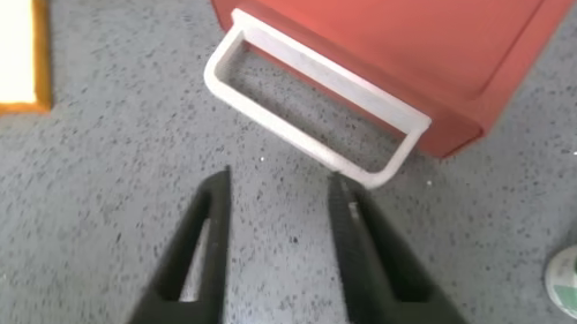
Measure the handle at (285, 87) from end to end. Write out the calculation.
Real size ≈ 14.8 cm
Opposite edges: (216, 48), (405, 157)
Size in the image = sqrt((405 - 216)^2 + (157 - 48)^2) = 218 px
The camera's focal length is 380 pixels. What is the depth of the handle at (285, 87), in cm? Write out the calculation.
Depth = focal length * real size / size in the image = 380 * 14.8 / 218 = 25.8 cm
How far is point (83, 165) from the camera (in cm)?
31.4
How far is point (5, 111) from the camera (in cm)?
32.5
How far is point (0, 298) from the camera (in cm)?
30.9
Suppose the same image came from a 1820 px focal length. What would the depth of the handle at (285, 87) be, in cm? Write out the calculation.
Depth = focal length * real size / size in the image = 1820 * 14.8 / 218 = 123.6 cm
